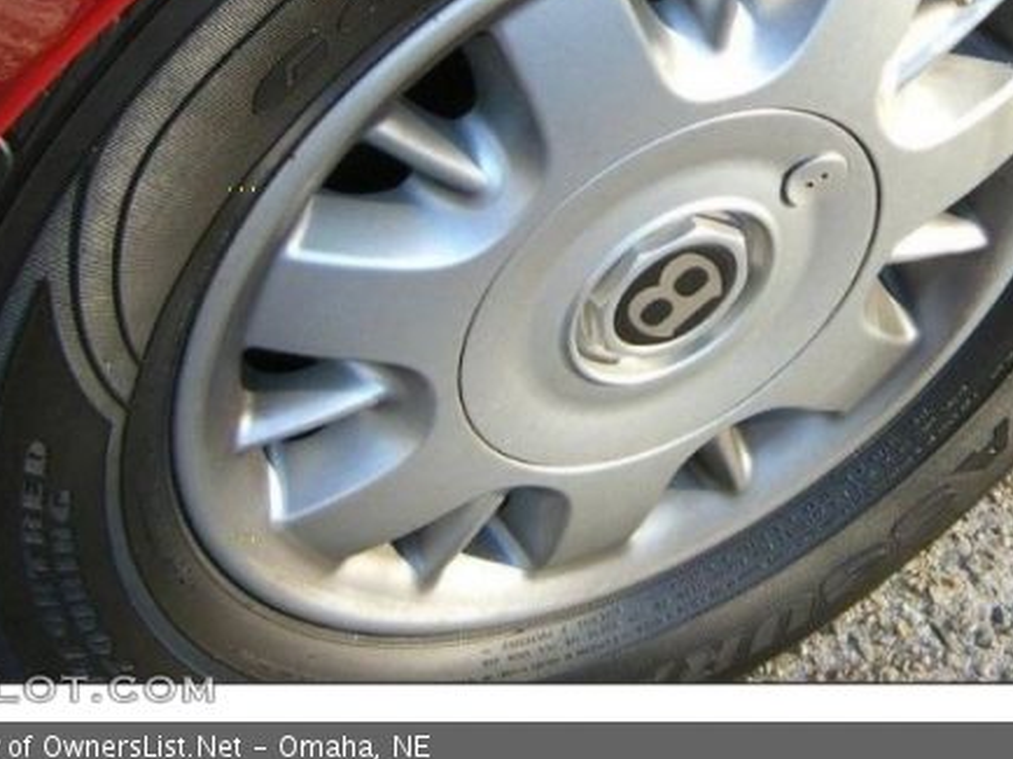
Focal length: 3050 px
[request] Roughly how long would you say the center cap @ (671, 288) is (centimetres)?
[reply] Around 19.5 centimetres, longest side.
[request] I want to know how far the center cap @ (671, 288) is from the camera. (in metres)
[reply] I'd estimate 1.240 metres.
